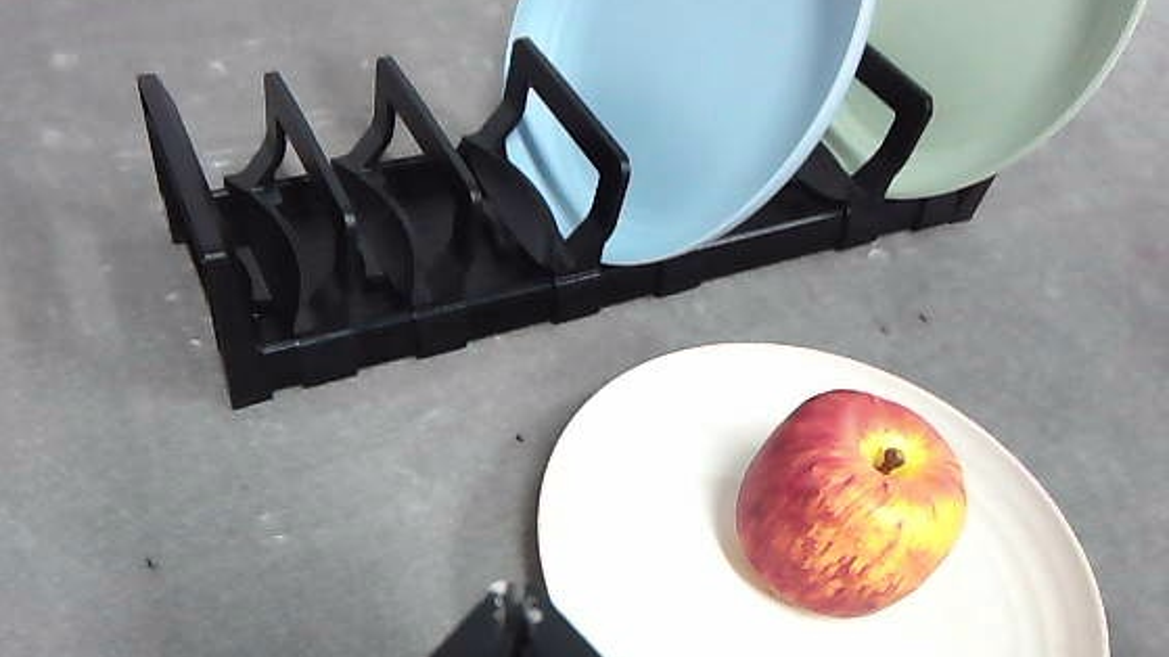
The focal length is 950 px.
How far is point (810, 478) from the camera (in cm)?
31.4
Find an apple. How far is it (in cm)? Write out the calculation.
Location: (850, 501)
Edges: (774, 593), (924, 418)
Size in the image = sqrt((924 - 774)^2 + (593 - 418)^2) = 230 px
Real size ≈ 7.9 cm
Depth = focal length * real size / size in the image = 950 * 7.9 / 230 = 32.6 cm
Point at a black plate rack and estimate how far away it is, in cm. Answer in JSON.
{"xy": [354, 264], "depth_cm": 37.3}
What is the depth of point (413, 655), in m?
0.33
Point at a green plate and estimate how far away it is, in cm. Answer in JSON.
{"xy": [1009, 15], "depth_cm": 45.3}
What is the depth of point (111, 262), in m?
0.43
